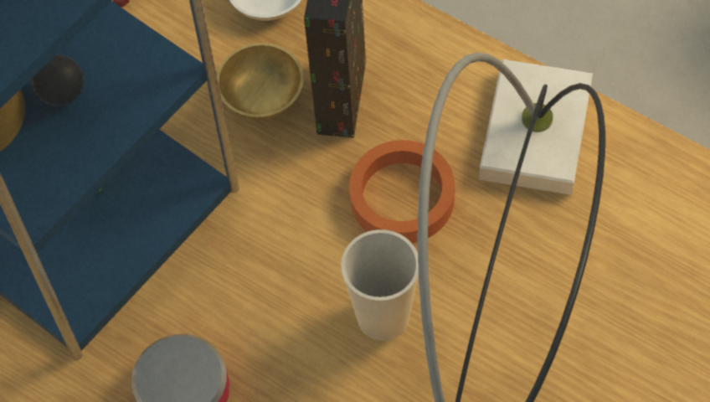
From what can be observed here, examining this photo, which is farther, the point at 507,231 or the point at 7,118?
the point at 507,231

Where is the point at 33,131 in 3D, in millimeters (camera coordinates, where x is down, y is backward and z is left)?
(-58, -1407, 269)

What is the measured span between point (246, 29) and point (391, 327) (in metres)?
0.378

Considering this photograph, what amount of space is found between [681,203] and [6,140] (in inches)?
24.86

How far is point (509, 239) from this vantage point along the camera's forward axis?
1579 mm

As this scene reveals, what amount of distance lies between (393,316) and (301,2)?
0.397 metres

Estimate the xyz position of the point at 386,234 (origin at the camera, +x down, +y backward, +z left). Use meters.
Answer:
(0.030, -1.467, -0.027)

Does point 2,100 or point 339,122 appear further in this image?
point 339,122

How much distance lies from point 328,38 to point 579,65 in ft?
4.413

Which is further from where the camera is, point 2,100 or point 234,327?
point 234,327

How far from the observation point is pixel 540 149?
1594mm

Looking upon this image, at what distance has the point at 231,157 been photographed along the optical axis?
5.114ft

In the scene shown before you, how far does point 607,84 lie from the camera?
275.5 centimetres

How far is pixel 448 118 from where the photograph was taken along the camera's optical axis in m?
1.646

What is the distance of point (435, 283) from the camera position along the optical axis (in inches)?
61.45

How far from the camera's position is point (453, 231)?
62.44 inches

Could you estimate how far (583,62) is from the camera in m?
2.777
